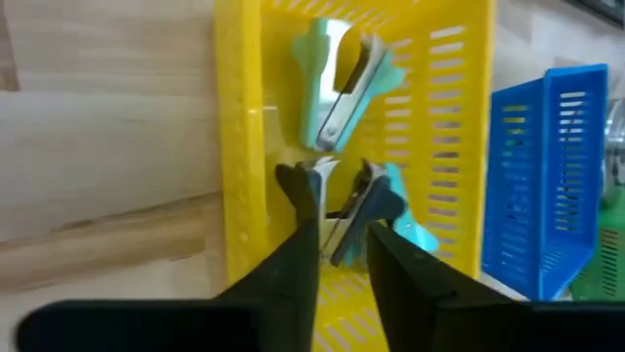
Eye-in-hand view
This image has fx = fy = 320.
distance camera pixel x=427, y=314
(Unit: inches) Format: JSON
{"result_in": 2.4}
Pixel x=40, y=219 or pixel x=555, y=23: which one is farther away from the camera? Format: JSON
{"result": "pixel x=555, y=23"}
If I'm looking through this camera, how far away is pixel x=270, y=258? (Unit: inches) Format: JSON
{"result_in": 3.0}
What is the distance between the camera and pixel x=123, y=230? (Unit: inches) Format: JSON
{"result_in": 5.1}
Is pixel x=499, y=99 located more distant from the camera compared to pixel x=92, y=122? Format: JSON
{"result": true}
